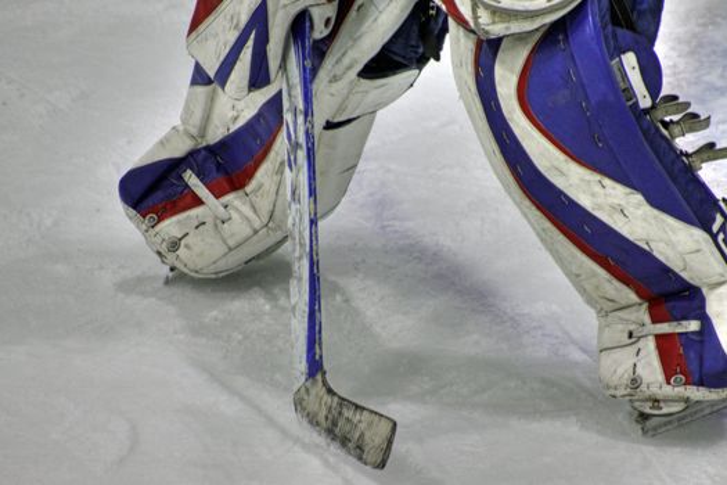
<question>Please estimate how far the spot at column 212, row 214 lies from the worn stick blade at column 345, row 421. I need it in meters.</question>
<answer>0.90 meters</answer>
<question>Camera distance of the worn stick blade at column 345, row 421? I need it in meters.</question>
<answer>3.83 meters</answer>
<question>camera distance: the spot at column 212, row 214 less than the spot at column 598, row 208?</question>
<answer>No</answer>
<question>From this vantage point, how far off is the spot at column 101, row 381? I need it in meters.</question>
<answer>3.99 meters</answer>
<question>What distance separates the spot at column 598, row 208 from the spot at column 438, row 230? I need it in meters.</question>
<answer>1.20 meters</answer>
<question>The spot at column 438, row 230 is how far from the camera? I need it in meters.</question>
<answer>4.97 meters</answer>
